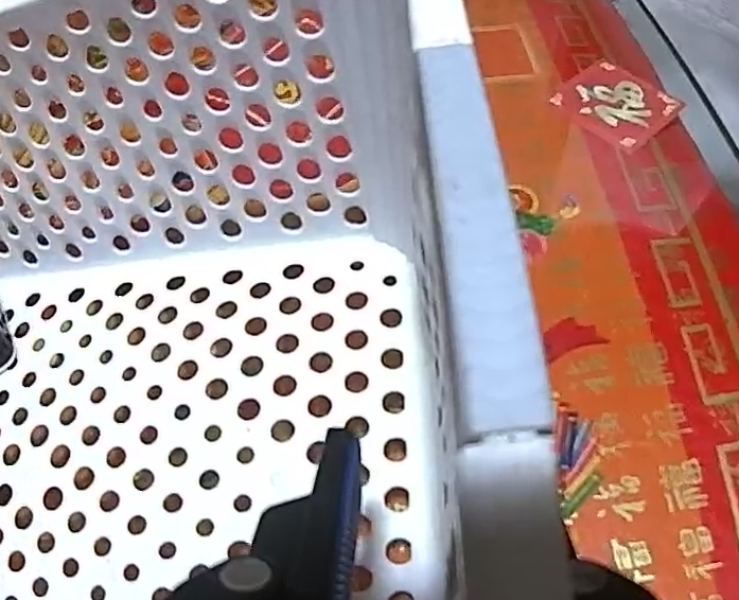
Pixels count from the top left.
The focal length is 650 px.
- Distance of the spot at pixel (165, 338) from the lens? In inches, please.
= 8.9
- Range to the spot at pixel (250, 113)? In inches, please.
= 7.8
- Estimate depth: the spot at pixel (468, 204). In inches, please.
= 3.5
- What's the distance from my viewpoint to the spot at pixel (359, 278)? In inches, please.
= 9.0
